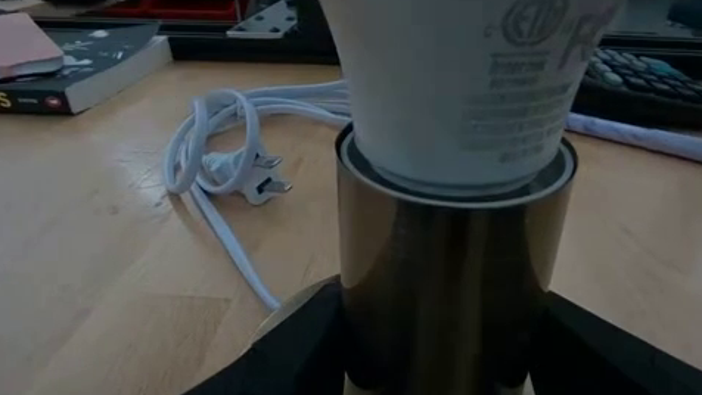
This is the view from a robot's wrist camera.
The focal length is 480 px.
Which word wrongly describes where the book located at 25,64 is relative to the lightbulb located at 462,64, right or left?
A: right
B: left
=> A: right
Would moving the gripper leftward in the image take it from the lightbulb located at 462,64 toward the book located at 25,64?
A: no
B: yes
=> B: yes
